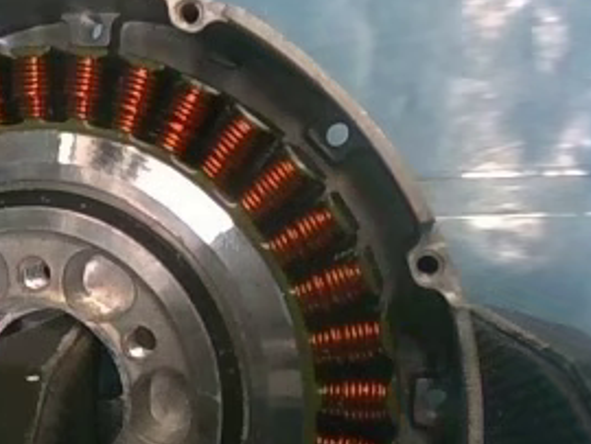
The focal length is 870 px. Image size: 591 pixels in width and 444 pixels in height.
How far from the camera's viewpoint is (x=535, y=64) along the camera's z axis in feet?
0.388

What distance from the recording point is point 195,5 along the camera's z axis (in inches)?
3.76

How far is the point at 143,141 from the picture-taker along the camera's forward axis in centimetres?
9.8

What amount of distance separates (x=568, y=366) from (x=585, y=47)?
0.159ft

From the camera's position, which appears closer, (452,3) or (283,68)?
(283,68)

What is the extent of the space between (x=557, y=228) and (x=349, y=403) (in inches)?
1.48

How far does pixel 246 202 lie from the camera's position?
0.320 feet

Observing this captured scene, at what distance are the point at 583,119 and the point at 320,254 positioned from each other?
43mm

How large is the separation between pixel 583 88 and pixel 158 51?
55 mm

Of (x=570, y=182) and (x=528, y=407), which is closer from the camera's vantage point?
(x=528, y=407)

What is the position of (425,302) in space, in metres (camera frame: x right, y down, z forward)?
(0.014, 0.009, 0.094)

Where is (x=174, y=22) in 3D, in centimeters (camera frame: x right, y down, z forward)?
(-1.4, -2.2, 9.6)

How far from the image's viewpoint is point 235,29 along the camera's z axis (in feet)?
0.310

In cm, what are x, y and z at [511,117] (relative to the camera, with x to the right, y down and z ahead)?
(2.8, -1.4, 11.8)

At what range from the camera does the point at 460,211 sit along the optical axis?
0.116 metres

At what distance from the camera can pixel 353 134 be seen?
0.095 m

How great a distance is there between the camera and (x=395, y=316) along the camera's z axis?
97 mm

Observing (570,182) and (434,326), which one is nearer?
(434,326)

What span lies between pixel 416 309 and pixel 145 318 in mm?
30

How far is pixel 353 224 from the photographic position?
0.096 meters

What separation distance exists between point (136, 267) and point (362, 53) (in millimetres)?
45
